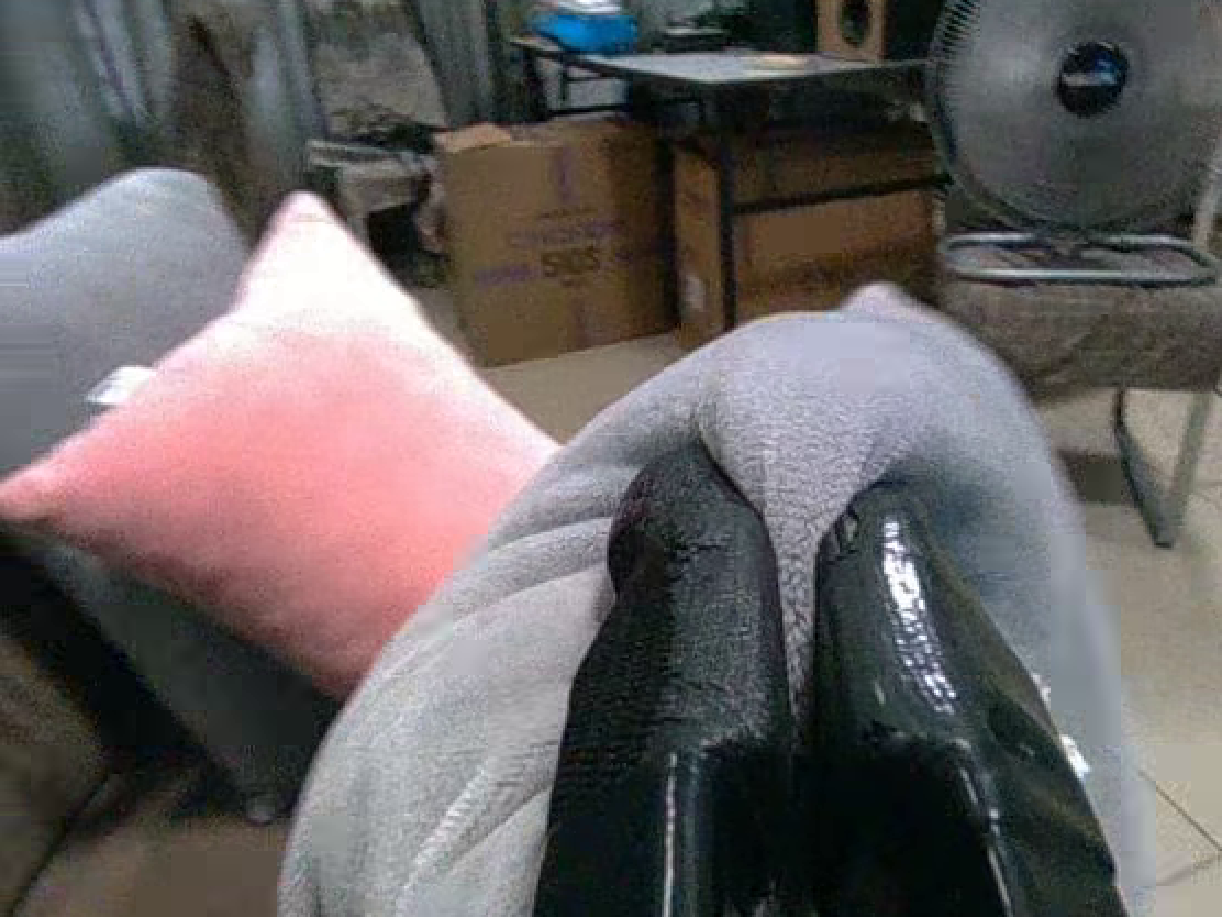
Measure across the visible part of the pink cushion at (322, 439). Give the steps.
Physical size ≈ 23.7 cm
Edge pixels: (169, 589), (434, 332)
Apparent size = √((434 - 169)² + (589 - 332)²) = 369 px
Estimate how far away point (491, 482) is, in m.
0.584
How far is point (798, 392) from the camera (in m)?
0.085
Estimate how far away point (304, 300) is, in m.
0.566
